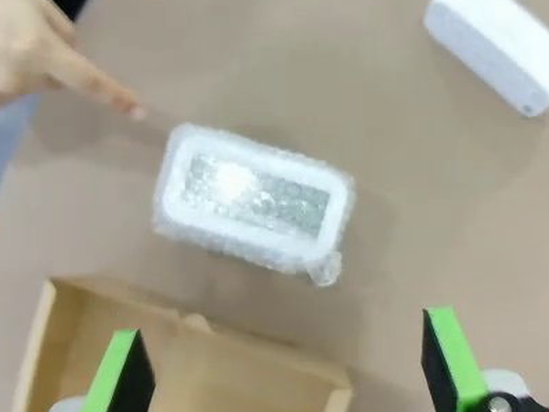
Operator: Is the spot at [230, 123] farther from the camera than the spot at [285, 173]? Return JSON.
Robot: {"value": true}
Operator: For this image, determine the depth of the spot at [314, 44]. (in m) Return JSON.
Robot: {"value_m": 0.452}
Operator: Please estimate how far the spot at [304, 13] lies from the spot at [285, 173]. (in m) Return JSON.
Robot: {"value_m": 0.179}
Operator: From the camera, how far is the spot at [304, 13], in m? Return JSON.
Robot: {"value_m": 0.457}
